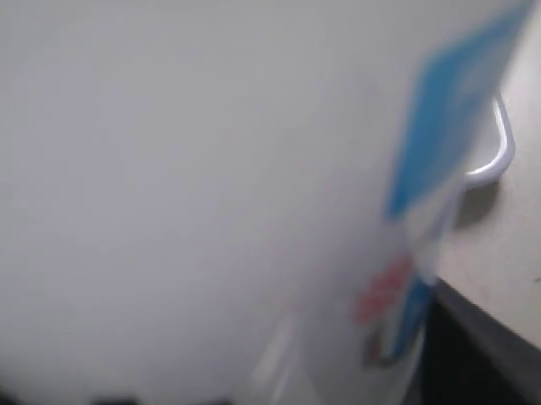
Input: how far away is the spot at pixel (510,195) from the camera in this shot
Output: 200 mm
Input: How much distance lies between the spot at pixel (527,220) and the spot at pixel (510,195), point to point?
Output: 13 mm
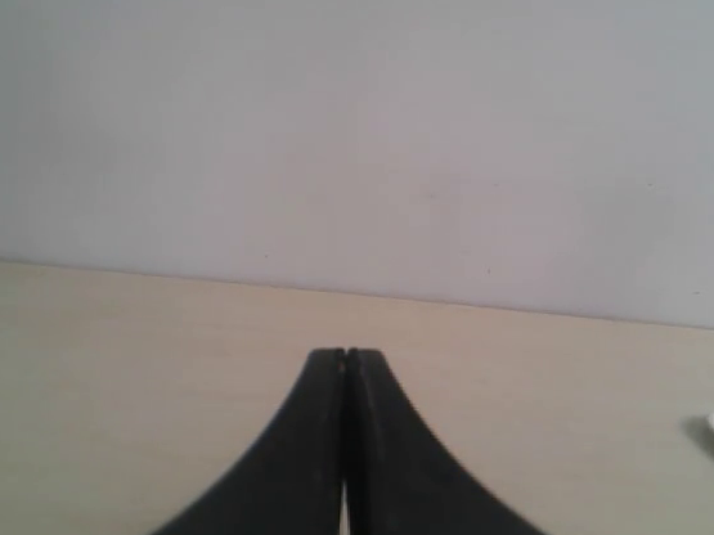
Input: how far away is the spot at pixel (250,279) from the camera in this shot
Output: 716 mm
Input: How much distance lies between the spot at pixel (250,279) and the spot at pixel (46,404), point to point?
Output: 275 mm
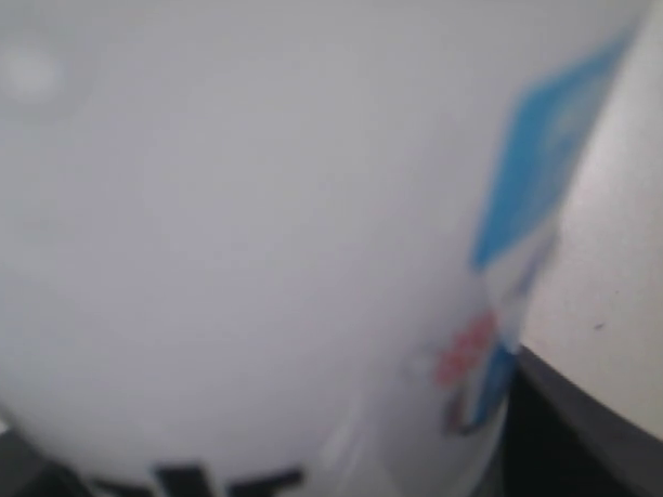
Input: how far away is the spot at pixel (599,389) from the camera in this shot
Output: 159 mm
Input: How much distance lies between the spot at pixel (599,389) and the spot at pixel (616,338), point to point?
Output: 20 mm
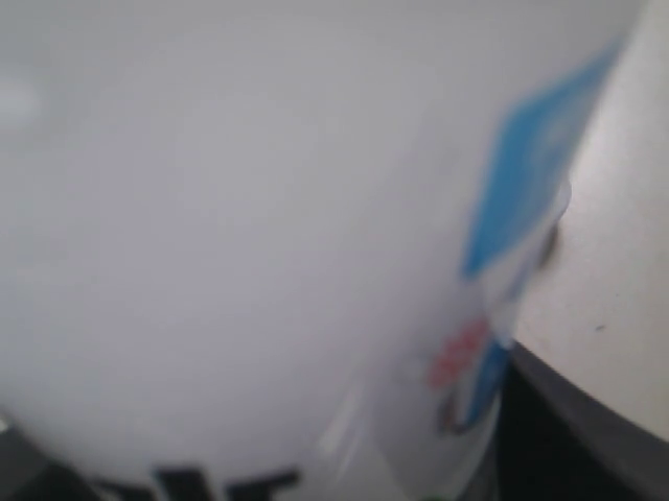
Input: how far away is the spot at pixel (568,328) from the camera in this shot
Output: 171 mm
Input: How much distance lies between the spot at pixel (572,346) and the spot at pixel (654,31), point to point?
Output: 241 mm
